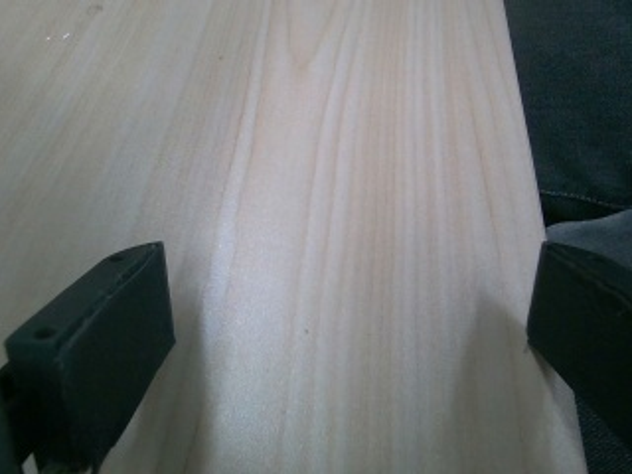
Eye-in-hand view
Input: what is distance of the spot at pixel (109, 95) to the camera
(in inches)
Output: 5.3 in
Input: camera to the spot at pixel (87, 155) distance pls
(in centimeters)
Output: 12.4 cm
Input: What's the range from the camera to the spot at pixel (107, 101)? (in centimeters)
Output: 13.3 cm
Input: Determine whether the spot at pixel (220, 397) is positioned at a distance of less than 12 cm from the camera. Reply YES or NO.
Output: YES
